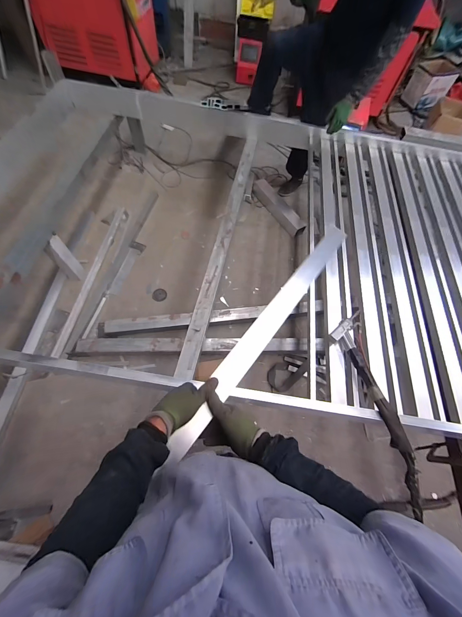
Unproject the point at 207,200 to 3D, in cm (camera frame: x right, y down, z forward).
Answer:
(-19.6, -88.7, 206.5)

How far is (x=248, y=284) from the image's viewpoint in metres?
1.765

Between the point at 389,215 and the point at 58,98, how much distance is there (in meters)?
2.156

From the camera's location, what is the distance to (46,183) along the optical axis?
73.56 inches

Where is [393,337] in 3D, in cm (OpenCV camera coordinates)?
(69.8, 12.4, 108.4)

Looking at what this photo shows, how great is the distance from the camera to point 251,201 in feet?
7.080

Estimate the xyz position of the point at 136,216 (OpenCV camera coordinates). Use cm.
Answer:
(-71.9, -70.3, 192.3)

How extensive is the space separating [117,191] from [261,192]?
118.3cm

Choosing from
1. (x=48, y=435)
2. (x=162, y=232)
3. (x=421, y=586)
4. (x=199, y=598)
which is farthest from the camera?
(x=162, y=232)

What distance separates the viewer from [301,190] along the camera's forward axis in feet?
7.181

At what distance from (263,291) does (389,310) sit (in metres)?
0.801

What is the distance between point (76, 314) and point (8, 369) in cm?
42.8

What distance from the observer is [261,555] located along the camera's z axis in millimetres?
217

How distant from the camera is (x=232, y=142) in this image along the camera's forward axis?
92.92 inches

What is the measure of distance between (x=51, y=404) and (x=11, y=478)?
0.339 metres

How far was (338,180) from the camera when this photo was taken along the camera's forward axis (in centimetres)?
152.6

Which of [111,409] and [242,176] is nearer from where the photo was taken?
[111,409]

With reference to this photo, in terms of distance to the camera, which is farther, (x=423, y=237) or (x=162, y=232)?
(x=162, y=232)

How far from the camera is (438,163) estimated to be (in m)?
1.699

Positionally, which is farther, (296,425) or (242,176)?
(242,176)

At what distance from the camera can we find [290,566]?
0.724 ft

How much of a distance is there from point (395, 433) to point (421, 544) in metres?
0.691

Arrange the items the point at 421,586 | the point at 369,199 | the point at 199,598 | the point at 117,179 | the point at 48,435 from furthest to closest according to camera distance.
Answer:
the point at 117,179 > the point at 369,199 > the point at 48,435 > the point at 421,586 > the point at 199,598
